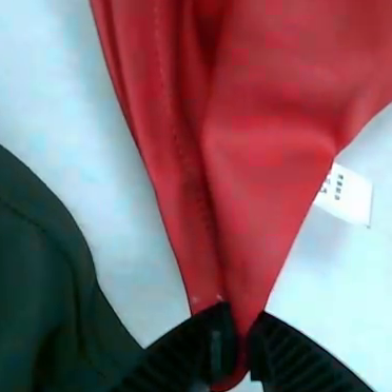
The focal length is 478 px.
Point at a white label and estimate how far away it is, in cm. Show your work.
Pixel: (345, 194)
Opposite edges: (339, 218), (361, 175)
Size in the image = √((361 − 339)² + (218 − 175)²) = 48 px
Real size ≈ 1.4 cm
Depth = focal length × real size / size in the image = 478 × 1.4 / 48 = 13.9 cm
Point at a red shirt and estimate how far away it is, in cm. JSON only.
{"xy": [267, 115], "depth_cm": 12.4}
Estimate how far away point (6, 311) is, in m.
0.124
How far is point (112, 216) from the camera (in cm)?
14.8
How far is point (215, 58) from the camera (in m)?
0.123
